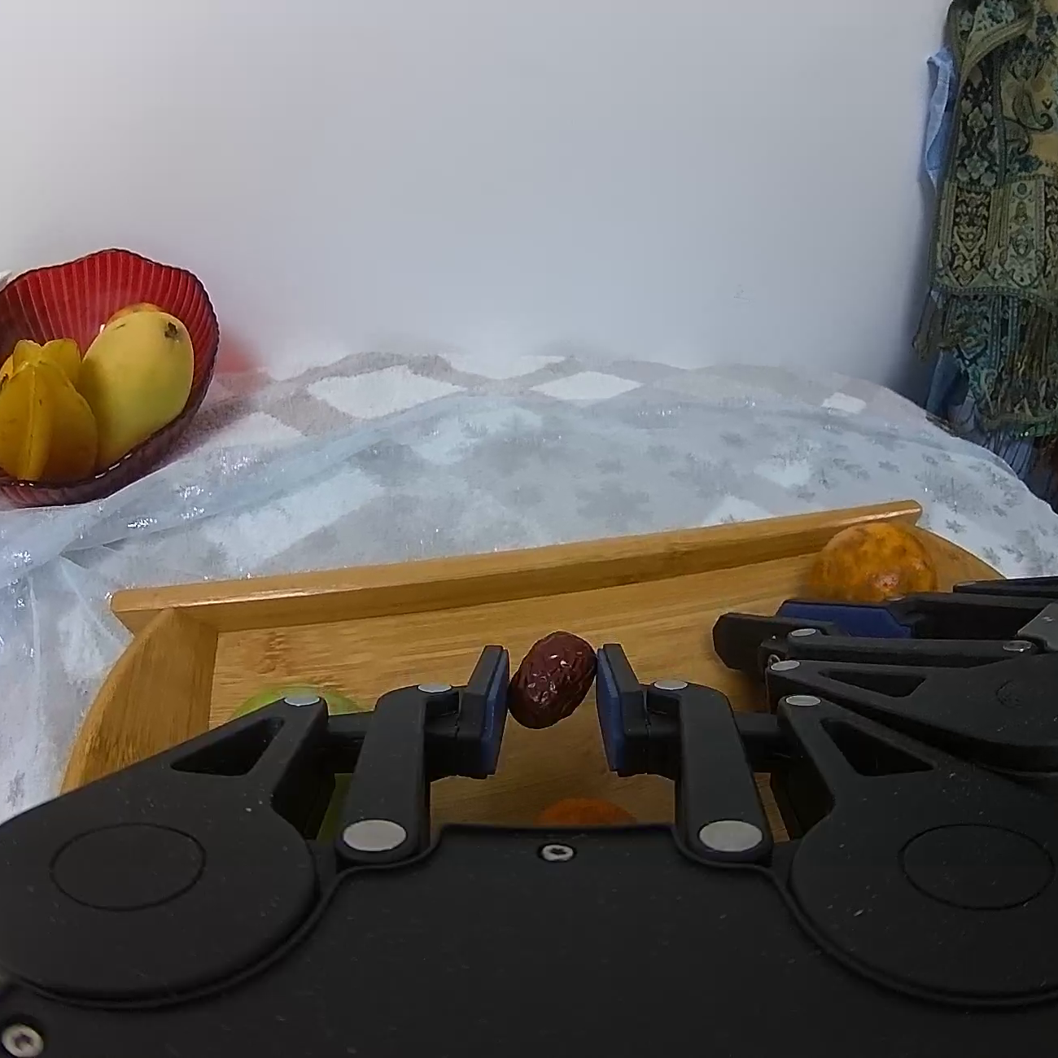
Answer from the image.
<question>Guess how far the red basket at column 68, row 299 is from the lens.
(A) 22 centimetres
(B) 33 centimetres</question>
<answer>(B)</answer>
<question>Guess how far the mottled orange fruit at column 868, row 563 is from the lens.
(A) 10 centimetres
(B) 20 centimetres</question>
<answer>(B)</answer>
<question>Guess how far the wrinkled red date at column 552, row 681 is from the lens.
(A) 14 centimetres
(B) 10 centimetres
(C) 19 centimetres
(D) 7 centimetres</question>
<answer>(A)</answer>
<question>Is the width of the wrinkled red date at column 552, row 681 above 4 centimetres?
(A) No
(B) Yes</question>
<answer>(A)</answer>
